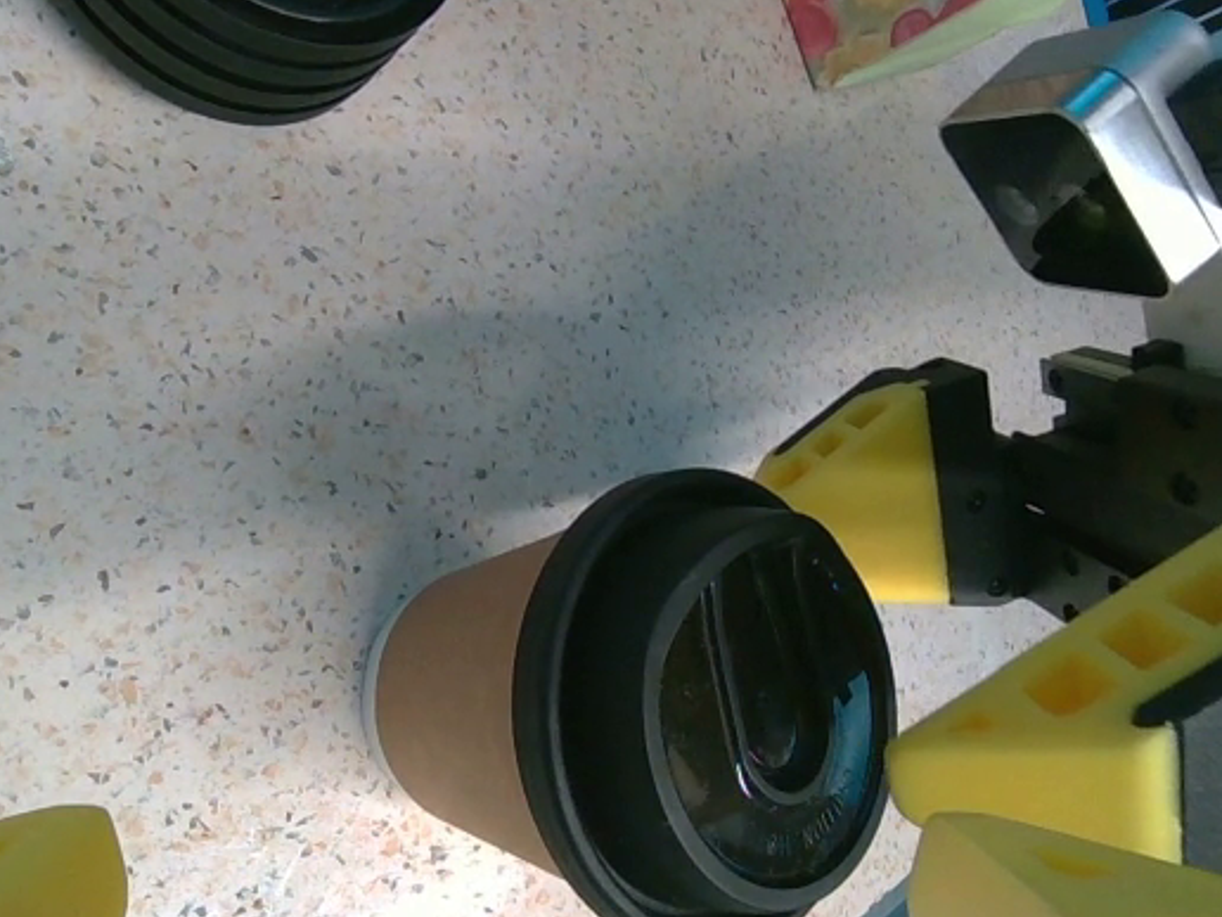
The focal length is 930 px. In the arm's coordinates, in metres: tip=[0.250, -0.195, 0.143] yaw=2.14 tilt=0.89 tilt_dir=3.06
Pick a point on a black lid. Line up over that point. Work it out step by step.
Black lid: at (704, 697)
Spot straight below the gripper: (149, 769)
Offset right in the picture ≈ 0.059 m
Offset up in the picture ≈ 0.016 m
Picture right, in the arm's axes = (cos(yaw), sin(yaw)) = (cos(2.14), sin(2.14)) = (-0.539, 0.842)
Picture up, in the arm's axes = (-sin(yaw), cos(yaw)) = (-0.842, -0.539)
Move = offset right · picture right + offset up · picture up = 0.059 · (-0.539, 0.842) + 0.016 · (-0.842, -0.539) = (-0.045, 0.041) m
New position = tip + move = (0.250, -0.195) + (-0.045, 0.041) = (0.205, -0.154) m
Distance to move = √((-0.045)² + 0.041²) = 0.061 m
Lined up already (within 0.02 m)? 0.061 ≥ 0.02, so no
